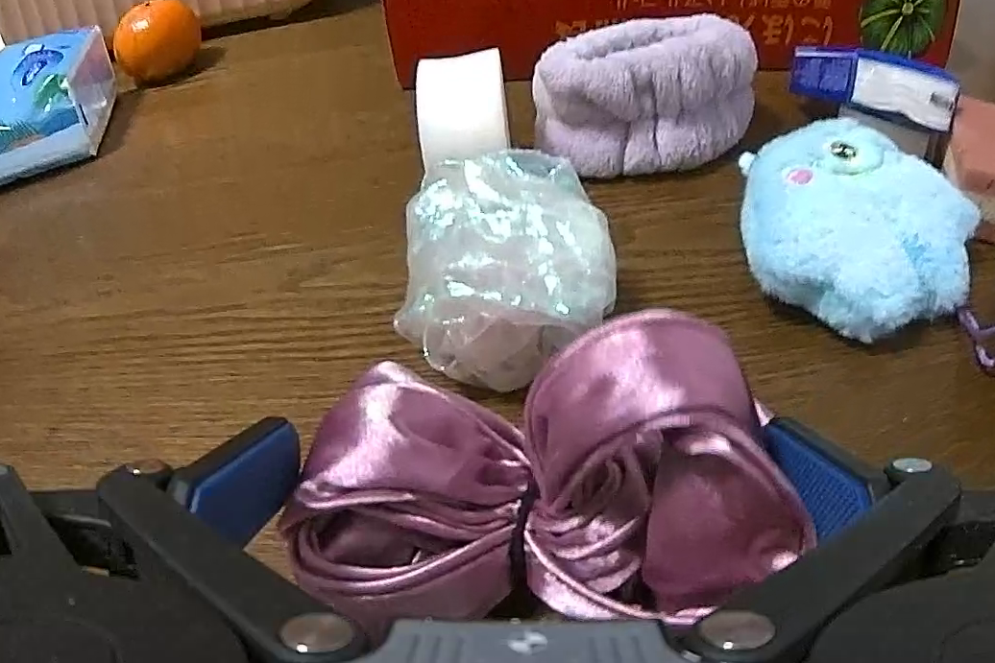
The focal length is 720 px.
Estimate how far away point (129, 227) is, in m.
0.30
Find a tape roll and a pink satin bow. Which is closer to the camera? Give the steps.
Tape roll: at (462, 101), depth ≈ 24.6 cm
Pink satin bow: at (643, 491), depth ≈ 12.0 cm
Compare the depths: 12.0 < 24.6
Answer: pink satin bow
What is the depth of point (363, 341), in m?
0.23
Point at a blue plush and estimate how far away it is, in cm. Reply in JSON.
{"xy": [857, 235], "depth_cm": 20.5}
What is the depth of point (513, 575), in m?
0.14
